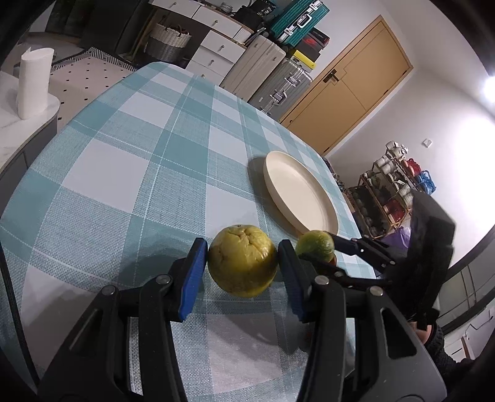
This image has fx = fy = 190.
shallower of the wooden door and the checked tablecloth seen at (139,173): The checked tablecloth
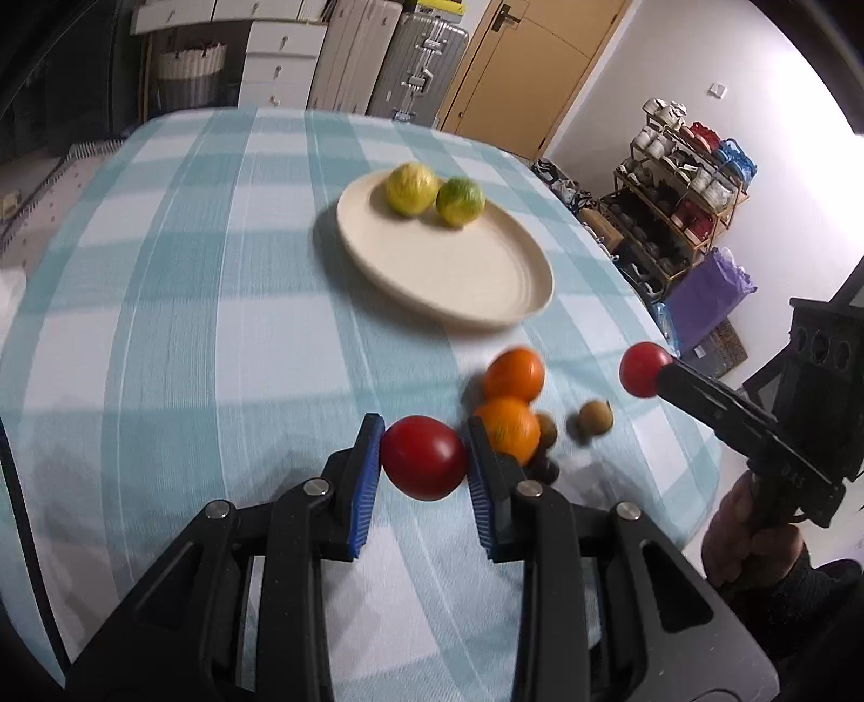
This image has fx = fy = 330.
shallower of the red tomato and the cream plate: The red tomato
